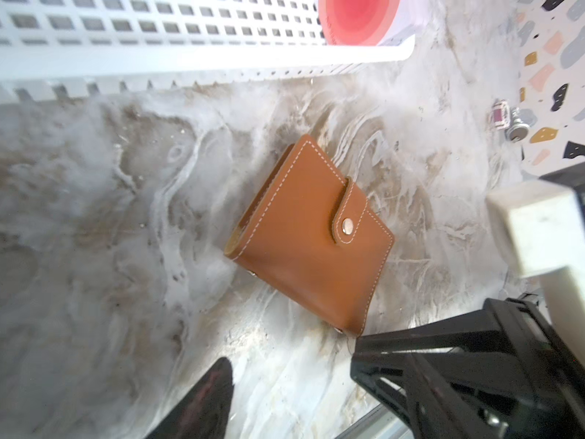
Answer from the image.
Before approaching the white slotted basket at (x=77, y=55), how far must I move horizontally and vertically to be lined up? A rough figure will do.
left by 6 cm / up by 10 cm
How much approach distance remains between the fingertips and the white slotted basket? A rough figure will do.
approximately 2 cm
